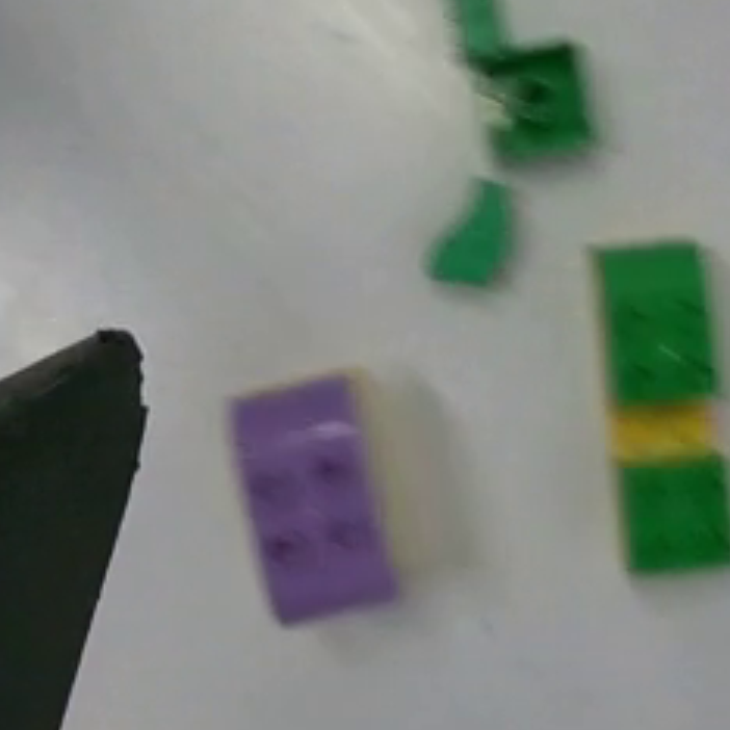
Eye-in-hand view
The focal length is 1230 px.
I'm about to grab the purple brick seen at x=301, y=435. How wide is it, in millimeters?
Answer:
Around 31 millimeters across.
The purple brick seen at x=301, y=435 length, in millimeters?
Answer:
That's around 58 millimeters.
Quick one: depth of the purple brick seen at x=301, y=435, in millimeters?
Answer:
I'd estimate 315 millimeters.
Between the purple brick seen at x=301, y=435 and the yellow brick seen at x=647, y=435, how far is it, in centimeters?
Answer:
Approximately 10 centimeters.
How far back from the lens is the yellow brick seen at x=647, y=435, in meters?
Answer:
Looks like 0.36 meters.
